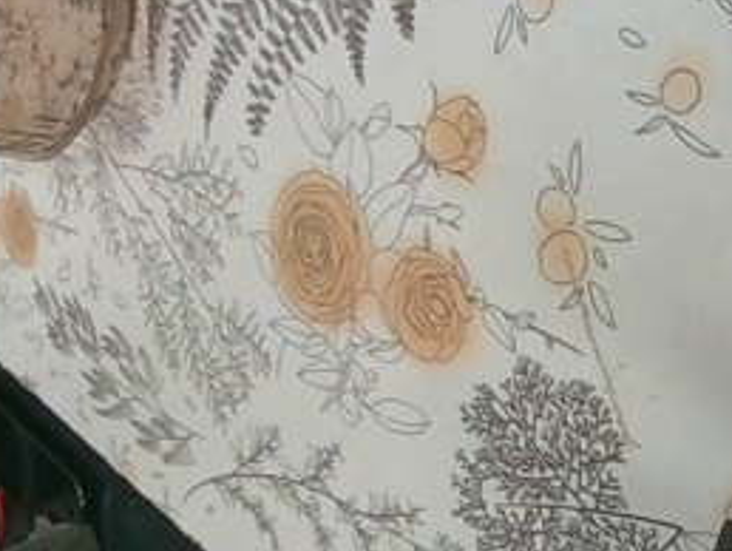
Input: Which sits closer to the camera, the surface at (585, 450) or the surface at (245, 549), in this frame? Answer in JSON.
Output: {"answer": "surface at (585, 450)"}
Input: Which sits closer to the camera, the surface at (466, 95) or the surface at (251, 222), in this frame? Answer in JSON.
Output: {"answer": "surface at (466, 95)"}
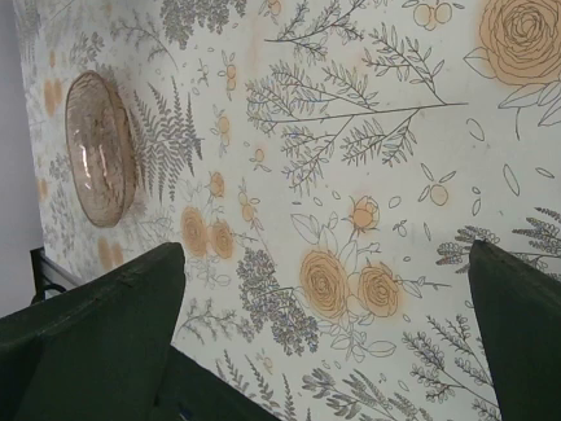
Input: Which sits closer to the camera, the surface at (406, 147) or the surface at (5, 11), in this frame? Answer in JSON.
Output: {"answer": "surface at (406, 147)"}
Input: Which sits closer to the camera, the surface at (17, 330) or the surface at (154, 318), in this frame? Answer in JSON.
Output: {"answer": "surface at (17, 330)"}
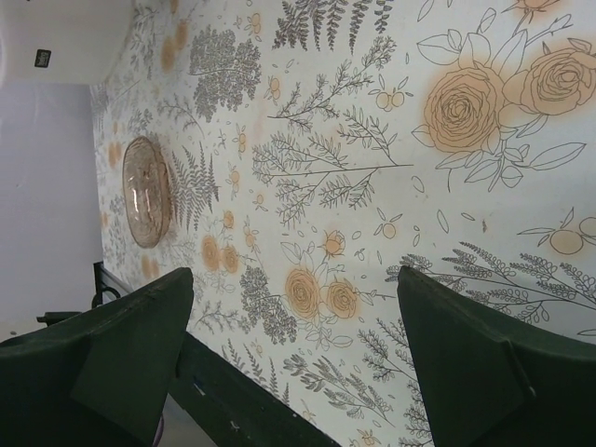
Input: Which sits closer to the camera, the surface at (472, 92) or the surface at (0, 103), in this frame? Answer in JSON.
Output: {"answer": "surface at (472, 92)"}
Input: Which sits closer to the camera, the surface at (344, 209) or the surface at (20, 287), in this frame? Answer in JSON.
Output: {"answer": "surface at (344, 209)"}
